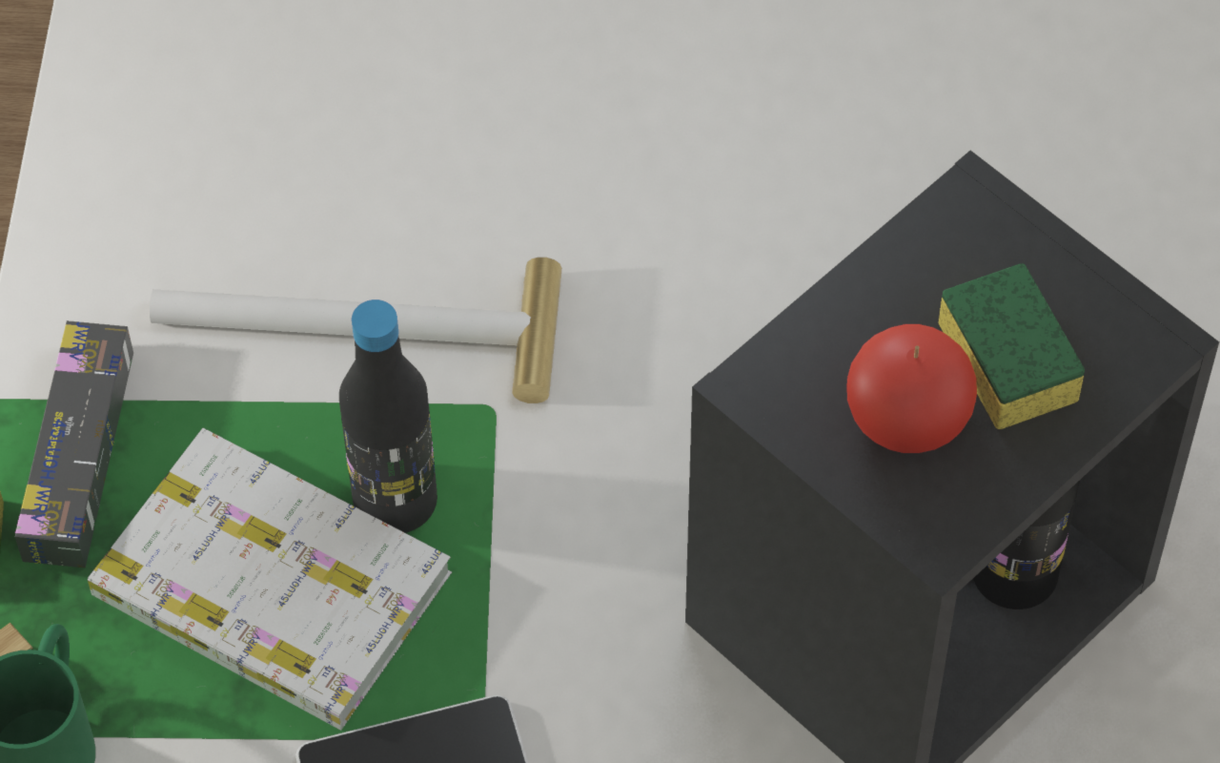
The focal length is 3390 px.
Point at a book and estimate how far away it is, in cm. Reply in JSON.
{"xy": [271, 577], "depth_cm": 234.4}
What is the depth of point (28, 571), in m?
2.373
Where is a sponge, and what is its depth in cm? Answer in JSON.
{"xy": [1012, 345], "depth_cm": 206.3}
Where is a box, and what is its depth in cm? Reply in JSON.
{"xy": [74, 444], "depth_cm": 238.5}
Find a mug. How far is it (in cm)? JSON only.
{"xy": [43, 706], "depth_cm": 230.7}
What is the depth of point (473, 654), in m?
2.336
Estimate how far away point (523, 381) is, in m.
2.425
